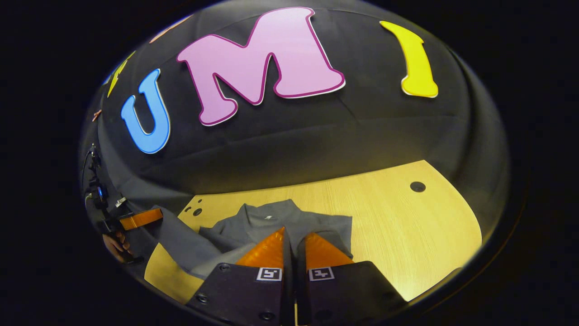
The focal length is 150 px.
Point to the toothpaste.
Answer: I can't spot any toothpaste.
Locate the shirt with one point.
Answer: <272, 219>
